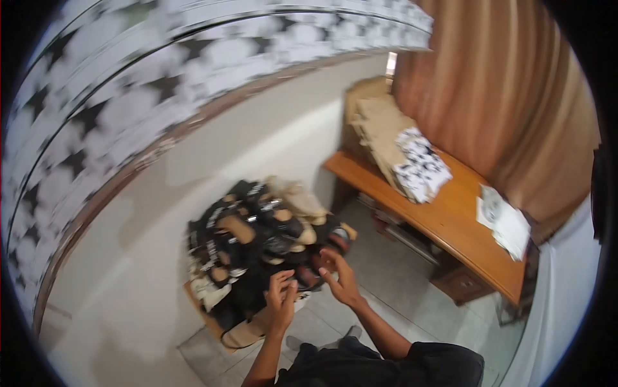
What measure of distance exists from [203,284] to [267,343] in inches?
15.05

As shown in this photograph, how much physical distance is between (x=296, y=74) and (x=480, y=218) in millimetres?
1193

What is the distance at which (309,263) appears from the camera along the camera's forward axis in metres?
0.748

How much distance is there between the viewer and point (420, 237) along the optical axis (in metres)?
1.423

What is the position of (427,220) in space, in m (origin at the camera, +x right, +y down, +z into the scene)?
(0.642, 0.137, 0.883)

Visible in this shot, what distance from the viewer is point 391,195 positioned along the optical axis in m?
0.962

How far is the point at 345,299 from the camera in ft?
1.293

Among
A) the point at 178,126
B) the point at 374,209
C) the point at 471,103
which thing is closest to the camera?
the point at 178,126

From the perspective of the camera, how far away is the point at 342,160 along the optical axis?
1129 mm

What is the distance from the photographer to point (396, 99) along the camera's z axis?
3.925ft

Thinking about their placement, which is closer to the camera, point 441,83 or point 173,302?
point 173,302

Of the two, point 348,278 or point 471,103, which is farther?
point 471,103

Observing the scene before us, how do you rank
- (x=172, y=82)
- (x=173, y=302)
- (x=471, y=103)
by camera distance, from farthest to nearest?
1. (x=471, y=103)
2. (x=173, y=302)
3. (x=172, y=82)

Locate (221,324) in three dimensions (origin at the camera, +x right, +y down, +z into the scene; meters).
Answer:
(-0.311, 0.493, 0.591)

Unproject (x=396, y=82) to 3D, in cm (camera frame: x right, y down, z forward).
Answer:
(65.8, -79.6, 113.5)

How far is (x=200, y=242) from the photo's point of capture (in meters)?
0.644

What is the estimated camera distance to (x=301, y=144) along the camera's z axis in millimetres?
948

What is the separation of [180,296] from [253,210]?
60.6 cm

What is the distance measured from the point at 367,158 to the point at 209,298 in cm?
100.3

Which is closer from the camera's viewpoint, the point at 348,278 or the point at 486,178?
the point at 348,278

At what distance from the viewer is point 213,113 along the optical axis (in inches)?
8.23

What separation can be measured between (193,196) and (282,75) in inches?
22.38

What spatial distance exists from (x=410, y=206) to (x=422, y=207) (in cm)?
7.9
